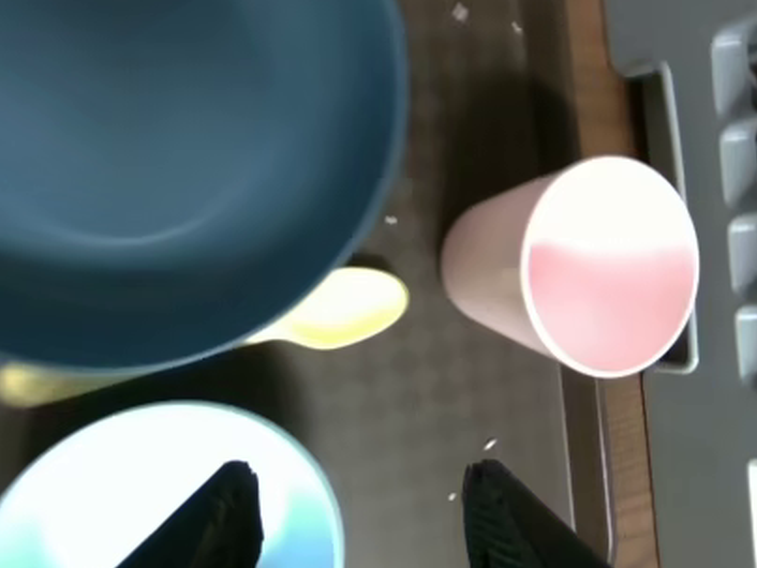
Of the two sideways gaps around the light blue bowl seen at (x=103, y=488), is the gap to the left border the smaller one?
yes
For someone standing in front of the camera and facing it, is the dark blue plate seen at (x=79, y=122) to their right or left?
right
